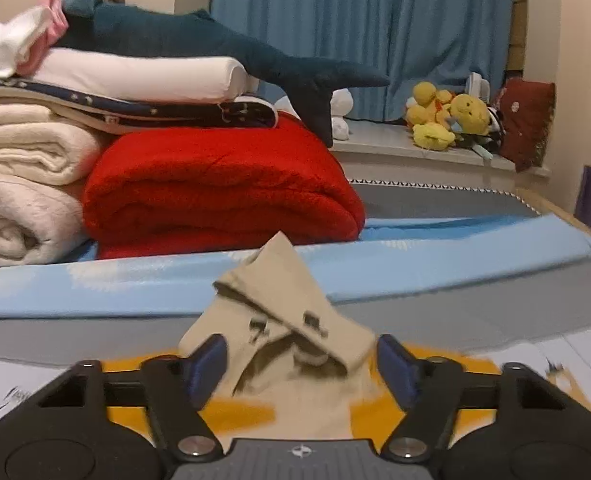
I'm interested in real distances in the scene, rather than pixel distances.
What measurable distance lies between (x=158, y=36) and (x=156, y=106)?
0.216 metres

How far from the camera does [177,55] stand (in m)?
0.735

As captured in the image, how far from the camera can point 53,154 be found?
0.639 metres

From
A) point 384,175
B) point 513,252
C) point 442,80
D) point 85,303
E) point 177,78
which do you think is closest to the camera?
point 85,303

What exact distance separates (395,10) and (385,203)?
1.261 meters

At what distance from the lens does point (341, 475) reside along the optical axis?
52 millimetres

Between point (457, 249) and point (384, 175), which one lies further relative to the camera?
point (384, 175)

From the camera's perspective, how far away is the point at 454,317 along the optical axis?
1.947ft

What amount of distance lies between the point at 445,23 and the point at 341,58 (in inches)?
25.89

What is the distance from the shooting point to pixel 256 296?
524 millimetres

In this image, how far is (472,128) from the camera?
4.173ft

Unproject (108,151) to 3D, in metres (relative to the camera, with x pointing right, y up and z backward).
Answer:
(-0.390, 0.188, -0.669)

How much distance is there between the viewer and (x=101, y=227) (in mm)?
665

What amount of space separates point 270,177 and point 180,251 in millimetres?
232

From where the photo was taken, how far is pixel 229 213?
2.247 feet

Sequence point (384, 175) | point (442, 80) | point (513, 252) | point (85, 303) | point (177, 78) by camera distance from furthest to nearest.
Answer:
point (442, 80) → point (384, 175) → point (513, 252) → point (177, 78) → point (85, 303)

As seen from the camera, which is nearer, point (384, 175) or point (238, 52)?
point (238, 52)

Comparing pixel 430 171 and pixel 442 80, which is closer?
pixel 430 171

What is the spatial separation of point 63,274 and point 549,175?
1.725 metres

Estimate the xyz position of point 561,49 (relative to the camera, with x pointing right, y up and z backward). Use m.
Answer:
(1.085, 0.808, -1.032)

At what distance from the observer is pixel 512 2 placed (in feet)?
4.895

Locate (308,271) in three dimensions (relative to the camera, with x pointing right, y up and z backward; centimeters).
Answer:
(2.2, -5.5, -63.6)

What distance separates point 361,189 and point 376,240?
0.442 m
